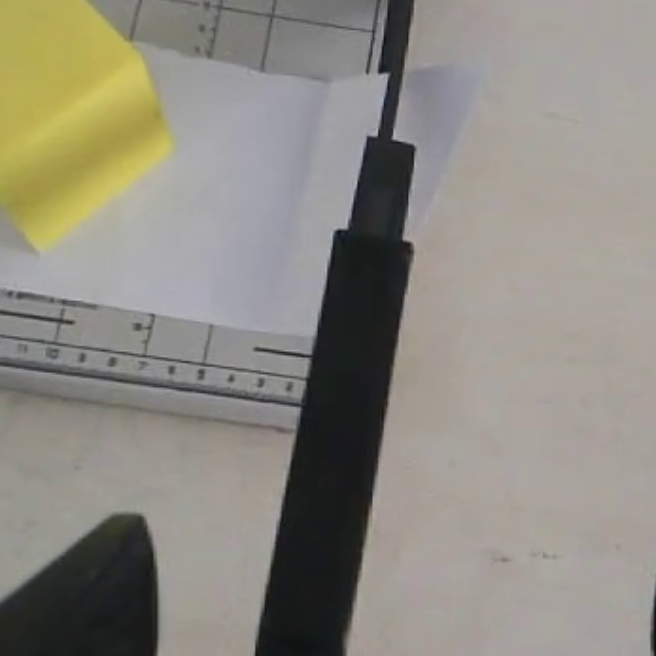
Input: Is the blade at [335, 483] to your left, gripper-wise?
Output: Yes.
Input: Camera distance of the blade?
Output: About 7.6 inches.
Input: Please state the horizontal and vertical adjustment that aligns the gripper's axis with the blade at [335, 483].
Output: Left by 0.6 inches; down by 0.9 inches.
